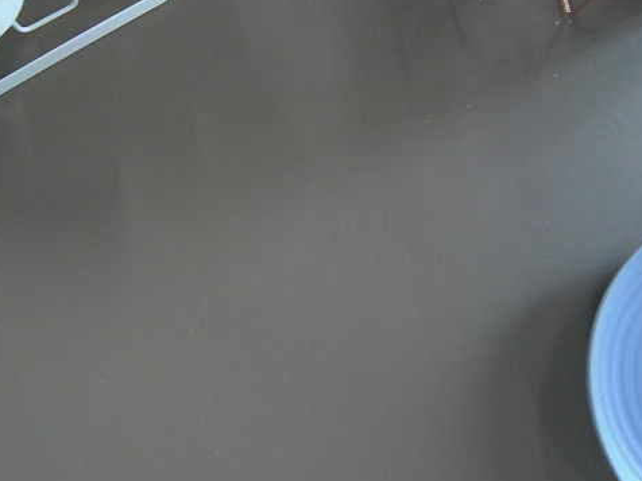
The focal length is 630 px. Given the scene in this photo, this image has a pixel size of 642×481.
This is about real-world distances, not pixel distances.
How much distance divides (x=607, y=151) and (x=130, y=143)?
1.082 feet

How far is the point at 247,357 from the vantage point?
399 mm

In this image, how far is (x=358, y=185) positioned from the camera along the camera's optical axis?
1.389 ft

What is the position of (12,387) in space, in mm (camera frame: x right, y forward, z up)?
(-190, 382, -91)

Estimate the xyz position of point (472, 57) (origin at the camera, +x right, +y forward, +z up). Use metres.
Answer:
(0.108, 0.446, 0.131)

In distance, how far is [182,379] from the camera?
0.39m

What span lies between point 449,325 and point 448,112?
0.15 m

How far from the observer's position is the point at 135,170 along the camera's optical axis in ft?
1.34

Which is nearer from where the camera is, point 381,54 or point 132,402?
point 132,402

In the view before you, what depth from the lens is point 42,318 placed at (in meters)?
0.39

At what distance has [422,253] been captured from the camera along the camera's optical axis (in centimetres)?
42.1

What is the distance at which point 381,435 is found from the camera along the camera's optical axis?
401mm

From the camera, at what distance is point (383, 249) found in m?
0.42

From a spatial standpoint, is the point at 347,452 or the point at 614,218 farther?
the point at 614,218

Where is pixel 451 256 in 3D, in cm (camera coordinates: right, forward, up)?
(8.6, 42.3, -1.1)

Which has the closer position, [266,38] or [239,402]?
[239,402]

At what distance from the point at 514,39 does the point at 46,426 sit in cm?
40.7

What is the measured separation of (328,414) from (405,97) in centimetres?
21.9

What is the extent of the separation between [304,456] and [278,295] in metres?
0.10

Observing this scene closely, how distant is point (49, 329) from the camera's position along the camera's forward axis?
1.278 ft

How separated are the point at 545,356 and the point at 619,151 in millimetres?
154
